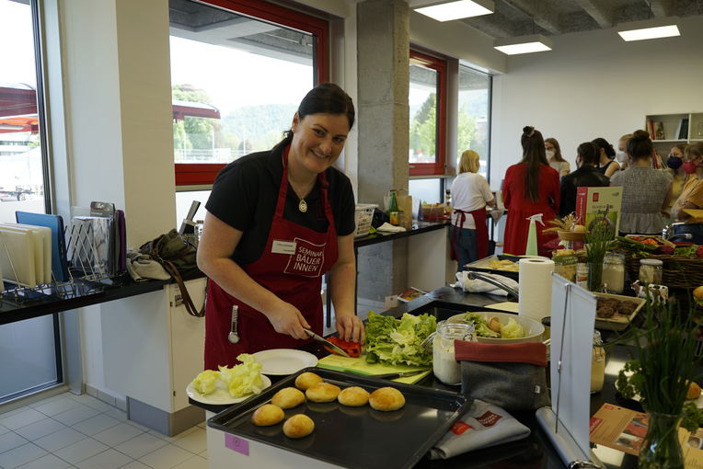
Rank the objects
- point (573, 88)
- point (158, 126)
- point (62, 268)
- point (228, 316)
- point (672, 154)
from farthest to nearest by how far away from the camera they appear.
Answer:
point (573, 88)
point (672, 154)
point (158, 126)
point (62, 268)
point (228, 316)

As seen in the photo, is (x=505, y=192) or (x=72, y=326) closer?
(x=72, y=326)

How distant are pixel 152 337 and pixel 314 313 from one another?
1299 millimetres

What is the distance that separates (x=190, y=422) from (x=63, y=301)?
1113 mm

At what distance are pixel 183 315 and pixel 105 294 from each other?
49cm

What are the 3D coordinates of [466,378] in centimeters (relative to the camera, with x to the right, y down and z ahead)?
(25, 31, 118)

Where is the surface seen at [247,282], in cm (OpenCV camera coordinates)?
(-33, 15, 174)

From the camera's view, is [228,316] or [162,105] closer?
[228,316]

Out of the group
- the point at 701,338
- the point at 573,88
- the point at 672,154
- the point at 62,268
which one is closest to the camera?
the point at 701,338

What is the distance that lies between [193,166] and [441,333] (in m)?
3.12

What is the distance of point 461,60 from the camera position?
7156mm

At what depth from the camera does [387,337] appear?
59.6 inches

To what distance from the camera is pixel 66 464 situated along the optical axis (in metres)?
2.70

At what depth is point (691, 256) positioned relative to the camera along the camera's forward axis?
223 cm

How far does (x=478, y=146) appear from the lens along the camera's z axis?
847cm

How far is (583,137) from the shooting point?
7969 mm

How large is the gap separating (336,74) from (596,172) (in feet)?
8.34

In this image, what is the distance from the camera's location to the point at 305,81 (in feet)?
16.6

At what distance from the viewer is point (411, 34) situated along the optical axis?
5930mm

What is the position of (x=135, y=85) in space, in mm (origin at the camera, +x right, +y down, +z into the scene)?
(-1173, -808, 2963)

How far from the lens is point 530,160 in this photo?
15.4 ft

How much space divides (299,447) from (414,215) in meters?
4.88

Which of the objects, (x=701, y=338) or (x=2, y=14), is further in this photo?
(x=2, y=14)
